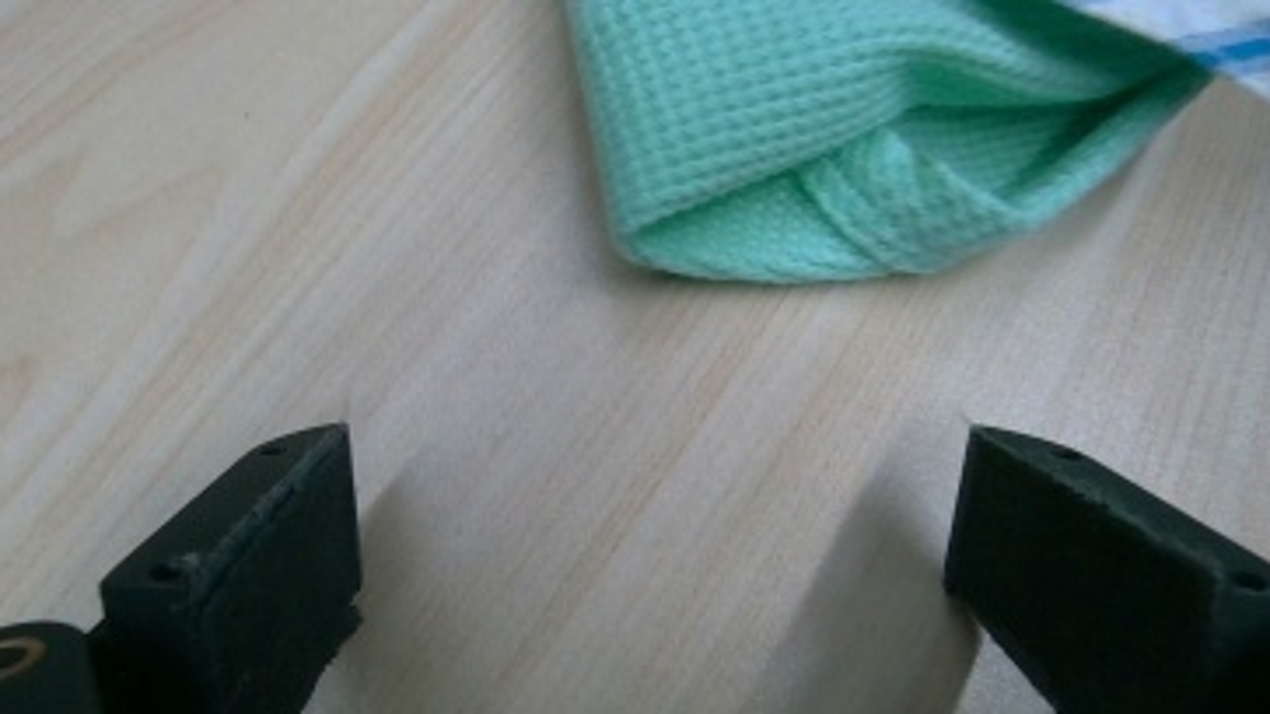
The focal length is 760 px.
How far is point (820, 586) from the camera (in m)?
0.103
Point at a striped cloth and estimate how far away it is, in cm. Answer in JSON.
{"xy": [1254, 40], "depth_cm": 10.4}
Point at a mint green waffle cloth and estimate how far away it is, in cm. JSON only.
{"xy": [841, 138], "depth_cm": 11.1}
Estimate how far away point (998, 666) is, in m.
0.100
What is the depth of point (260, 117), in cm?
12.9
